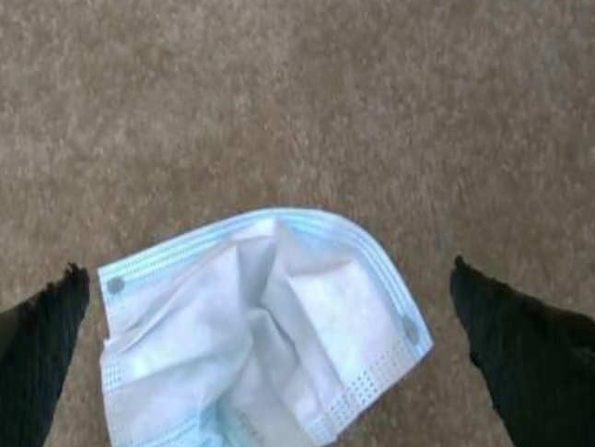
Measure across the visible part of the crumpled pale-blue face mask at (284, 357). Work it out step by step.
Physical size ≈ 12.1 cm
Edges: (107, 425), (416, 307)
Apparent size = sqrt((416 - 107)^2 + (425 - 307)^2) = 331 px
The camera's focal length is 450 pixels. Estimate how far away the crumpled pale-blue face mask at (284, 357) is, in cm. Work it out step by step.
Depth = focal length * physical size / apparent size = 450 * 12.1 / 331 = 16.5 cm
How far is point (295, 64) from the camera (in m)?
0.24
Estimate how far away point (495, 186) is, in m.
0.22
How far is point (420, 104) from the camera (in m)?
0.24
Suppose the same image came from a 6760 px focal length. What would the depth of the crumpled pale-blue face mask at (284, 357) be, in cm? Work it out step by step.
Depth = focal length * physical size / apparent size = 6760 * 12.1 / 331 = 247.1 cm
